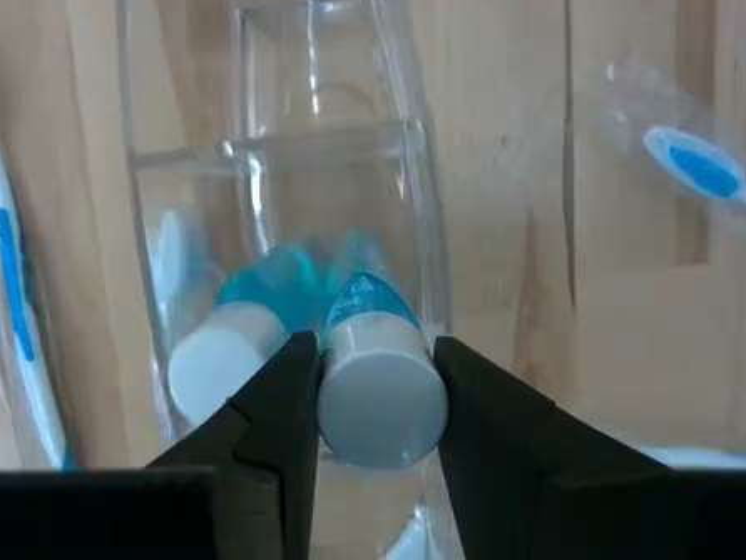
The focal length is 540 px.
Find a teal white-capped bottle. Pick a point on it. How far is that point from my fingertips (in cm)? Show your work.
Where the fingertips would meet: at (374, 357), depth ~ 11.0 cm
Teal white-capped bottle: at (373, 378), depth ~ 8.6 cm
Ahead = object depth - fingertip depth = 8.6 - 11.0 = -2.4 cm
Right of the fingertips ~ -0.2 cm
Down from the fingertips ~ -0.1 cm
Total distance = sqrt(ahead**2 + right**2 + down**2) = sqrt((-2.4)**2 + (-0.2)**2 + (-0.1)**2) = 2.4 cm
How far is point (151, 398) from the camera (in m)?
0.223
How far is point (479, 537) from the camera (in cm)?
7.7
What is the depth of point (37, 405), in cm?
22.0
